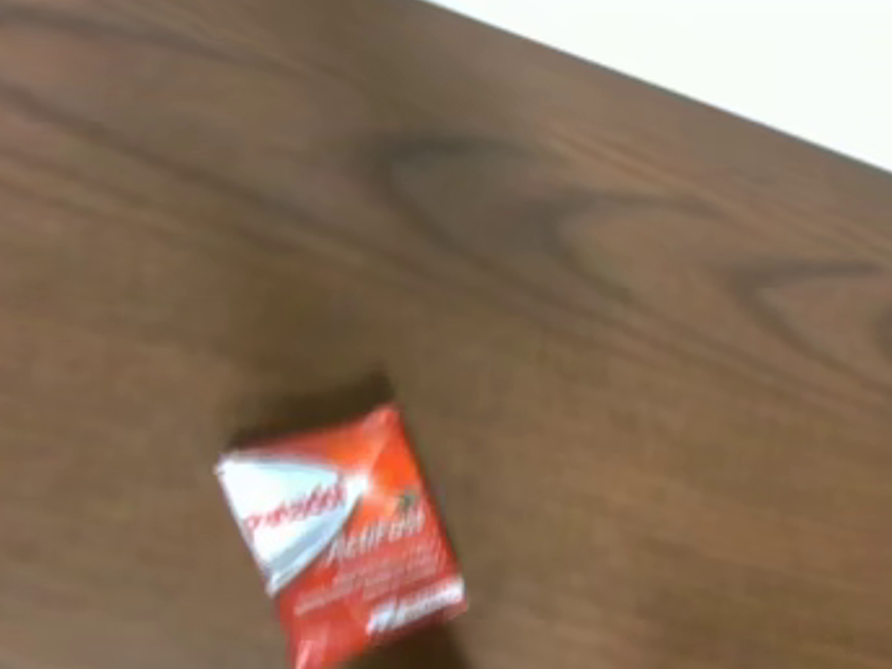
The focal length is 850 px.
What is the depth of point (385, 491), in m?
0.323
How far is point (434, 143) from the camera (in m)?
0.406
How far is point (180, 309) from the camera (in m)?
0.349
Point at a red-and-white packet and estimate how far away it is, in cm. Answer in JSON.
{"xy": [325, 488], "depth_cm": 31.6}
